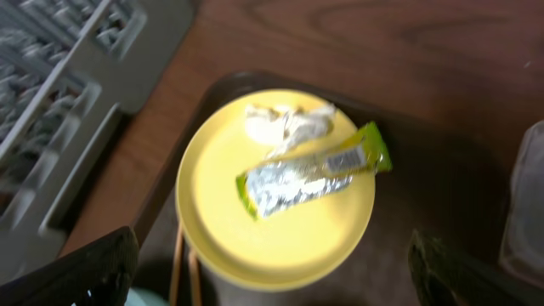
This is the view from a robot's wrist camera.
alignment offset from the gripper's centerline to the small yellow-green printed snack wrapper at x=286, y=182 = 0.014 m right; 0.056 m down
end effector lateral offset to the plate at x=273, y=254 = 0.003 m right
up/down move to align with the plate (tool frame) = 0.117 m down
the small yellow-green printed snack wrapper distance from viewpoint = 0.246 m
